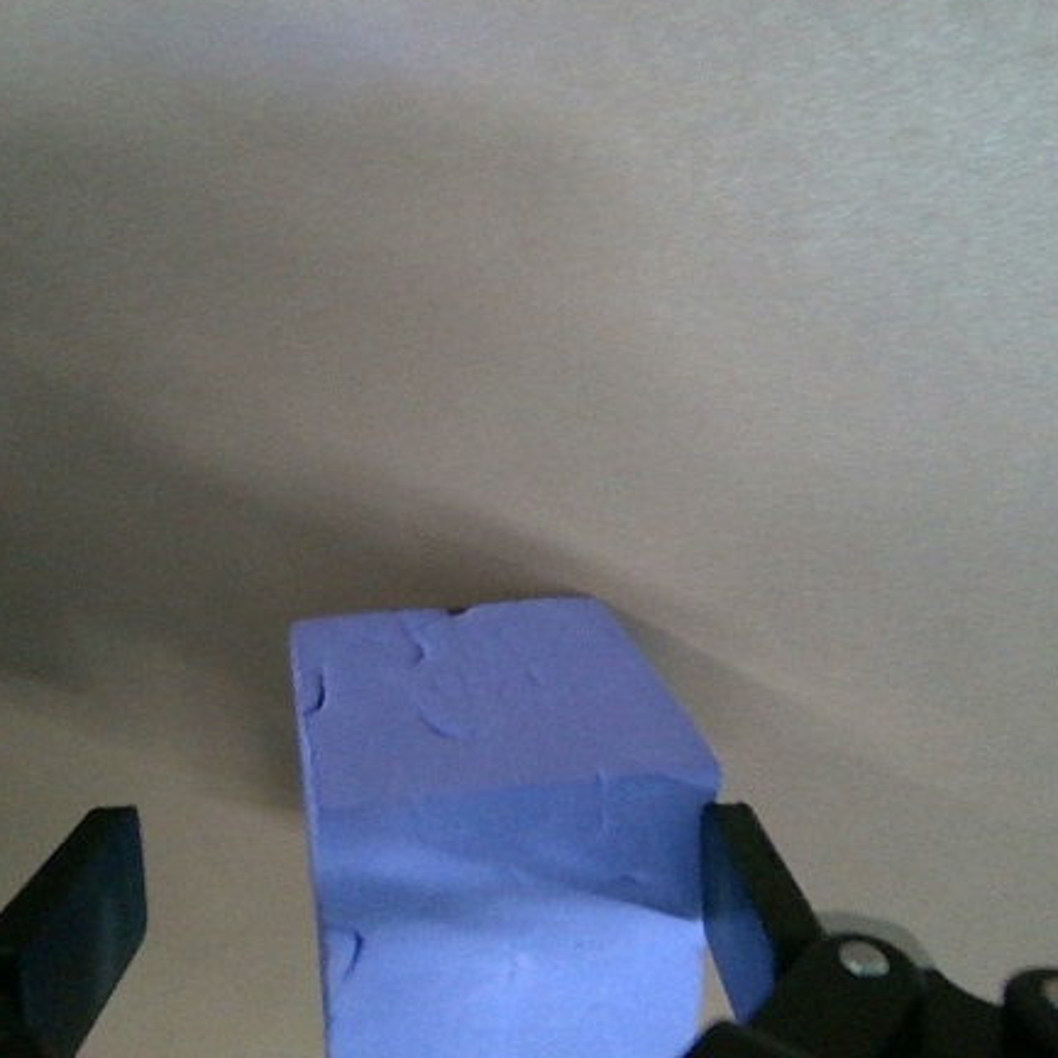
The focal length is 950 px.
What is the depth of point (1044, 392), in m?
0.169
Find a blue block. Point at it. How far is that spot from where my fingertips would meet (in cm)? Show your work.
Where the fingertips would meet: pixel (422, 819), depth ≈ 16.4 cm
Blue block: pixel (509, 778), depth ≈ 13.7 cm
Forward = object depth - fingertip depth = 13.7 - 16.4 = -2.7 cm
Right of the fingertips ≈ 1.4 cm
Down from the fingertips ≈ -1.6 cm
Distance = √(forward² + right² + down²) = √((-2.7)² + 1.4² + (-1.6)²) = 3.4 cm
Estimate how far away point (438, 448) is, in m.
0.180
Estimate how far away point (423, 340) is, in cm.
17.3
